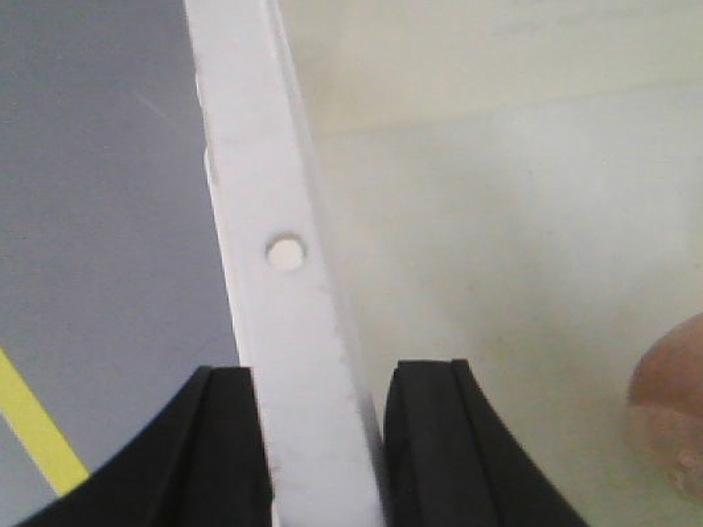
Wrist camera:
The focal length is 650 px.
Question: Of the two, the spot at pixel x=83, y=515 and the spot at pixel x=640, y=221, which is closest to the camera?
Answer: the spot at pixel x=83, y=515

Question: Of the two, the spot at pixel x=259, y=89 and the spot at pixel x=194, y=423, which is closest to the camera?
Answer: the spot at pixel x=194, y=423

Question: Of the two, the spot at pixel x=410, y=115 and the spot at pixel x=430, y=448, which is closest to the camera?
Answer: the spot at pixel x=430, y=448

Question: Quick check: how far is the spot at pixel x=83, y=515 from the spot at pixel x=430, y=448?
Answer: 0.042 m

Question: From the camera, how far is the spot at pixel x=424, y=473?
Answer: 0.081 m

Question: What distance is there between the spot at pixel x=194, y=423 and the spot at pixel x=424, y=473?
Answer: 0.032 m

